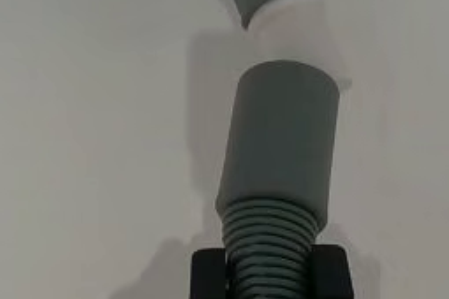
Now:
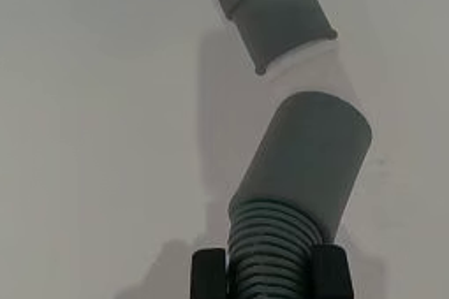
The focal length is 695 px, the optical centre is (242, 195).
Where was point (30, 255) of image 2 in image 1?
[58, 215]
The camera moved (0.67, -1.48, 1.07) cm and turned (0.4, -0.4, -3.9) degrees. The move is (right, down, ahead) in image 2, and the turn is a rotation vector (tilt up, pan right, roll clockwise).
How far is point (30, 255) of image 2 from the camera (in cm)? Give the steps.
Match in image 1: (58, 215)
Lens distortion: small
With the camera's turn undone = (58, 215) rotated by (-0.4, 0.4, 3.9) degrees = (62, 207)
Shift in y = 207 - 255 = -48 px
Pixels from centre = 207 - 195 = 12 px
Depth = (focal length × move down - pixels from centre × move ahead) / shift = (695 × (-1.48) - 12 × 1.07) / (-48) = (-1028.6 - 12.84) / (-48) = -1041.44 / (-48) = 21.7 cm
